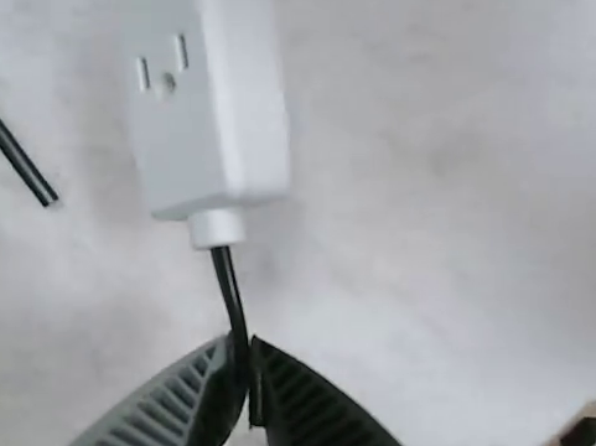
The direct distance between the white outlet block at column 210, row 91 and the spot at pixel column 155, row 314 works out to 10.0 cm.
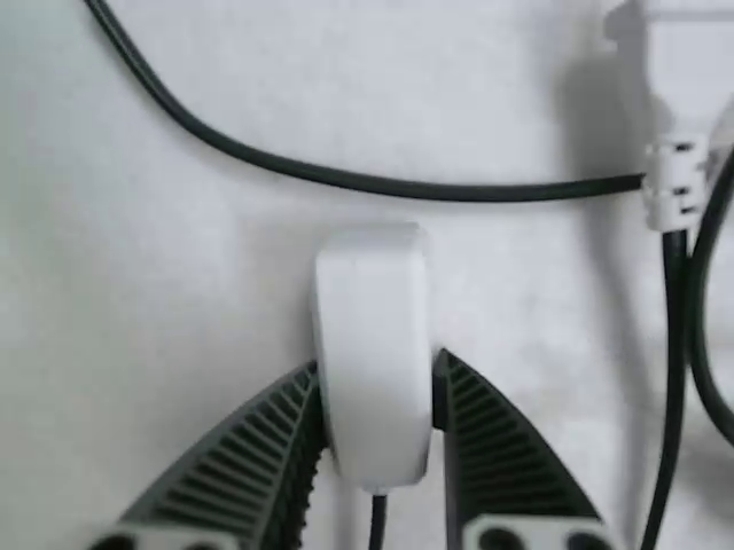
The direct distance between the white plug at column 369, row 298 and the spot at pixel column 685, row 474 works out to 8.8 cm.
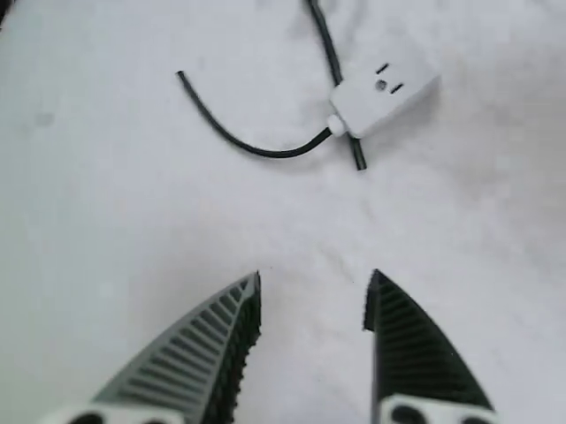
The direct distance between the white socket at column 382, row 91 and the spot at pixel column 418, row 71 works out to 1.8 cm.
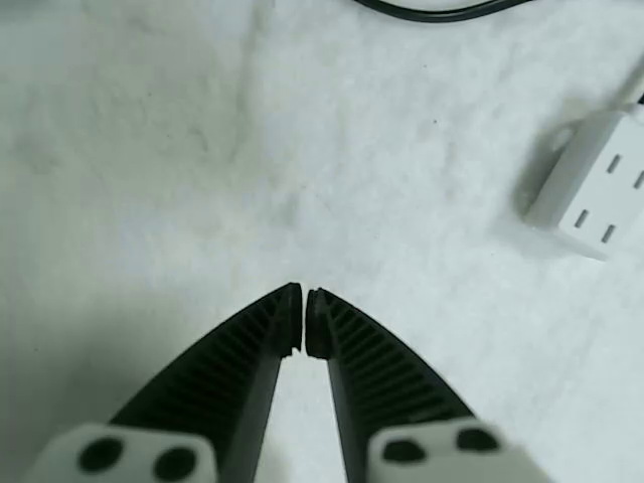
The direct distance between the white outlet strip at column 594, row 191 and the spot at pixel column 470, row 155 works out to 4.5 cm.
